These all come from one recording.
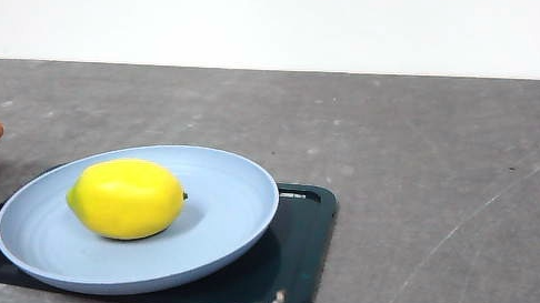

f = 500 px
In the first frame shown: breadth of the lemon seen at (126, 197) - 56mm
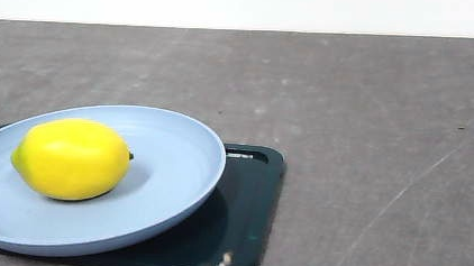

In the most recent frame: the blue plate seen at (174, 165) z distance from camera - 395mm
